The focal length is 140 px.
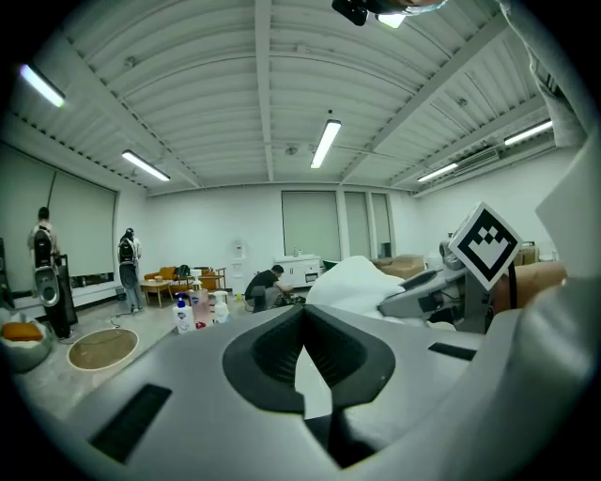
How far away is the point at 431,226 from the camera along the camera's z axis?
3944 mm

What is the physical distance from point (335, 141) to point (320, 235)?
2329mm

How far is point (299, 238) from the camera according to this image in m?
3.750

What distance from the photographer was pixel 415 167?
9.668ft

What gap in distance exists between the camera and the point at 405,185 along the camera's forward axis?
4.087 m

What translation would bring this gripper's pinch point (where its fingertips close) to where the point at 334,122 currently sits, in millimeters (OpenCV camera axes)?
(420, -1524, 1410)

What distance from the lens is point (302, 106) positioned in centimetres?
153.5

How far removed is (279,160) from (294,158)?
13.03 inches

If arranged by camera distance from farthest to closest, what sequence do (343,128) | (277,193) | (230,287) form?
1. (277,193)
2. (230,287)
3. (343,128)

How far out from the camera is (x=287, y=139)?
2223 mm

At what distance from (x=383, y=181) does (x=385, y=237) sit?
5.836 ft

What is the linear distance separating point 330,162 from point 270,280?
2.839m

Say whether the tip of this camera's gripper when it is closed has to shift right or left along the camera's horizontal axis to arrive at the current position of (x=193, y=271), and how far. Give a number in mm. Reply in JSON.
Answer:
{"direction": "left", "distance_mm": 398}

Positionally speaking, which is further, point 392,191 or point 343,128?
point 392,191

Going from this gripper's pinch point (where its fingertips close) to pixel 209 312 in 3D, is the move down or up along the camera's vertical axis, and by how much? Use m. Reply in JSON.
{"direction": "down", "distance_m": 0.230}

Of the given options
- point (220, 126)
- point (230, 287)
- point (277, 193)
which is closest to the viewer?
point (220, 126)

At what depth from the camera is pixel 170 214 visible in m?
3.080

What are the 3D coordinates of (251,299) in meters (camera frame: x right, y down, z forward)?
(-0.818, 1.021, 2.136)

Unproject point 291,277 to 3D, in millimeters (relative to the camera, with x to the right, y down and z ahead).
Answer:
(-221, 914, 3089)

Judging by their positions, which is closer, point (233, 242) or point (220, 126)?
point (220, 126)

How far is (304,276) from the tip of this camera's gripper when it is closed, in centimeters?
314.4

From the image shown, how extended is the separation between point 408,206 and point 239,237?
550.4cm

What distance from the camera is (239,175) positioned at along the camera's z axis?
3320 millimetres

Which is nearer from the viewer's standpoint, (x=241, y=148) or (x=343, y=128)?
(x=343, y=128)

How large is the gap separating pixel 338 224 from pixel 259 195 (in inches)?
90.51

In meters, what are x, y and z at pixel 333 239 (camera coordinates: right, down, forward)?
(0.907, 0.069, 3.931)

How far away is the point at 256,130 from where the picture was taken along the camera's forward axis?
1.907m
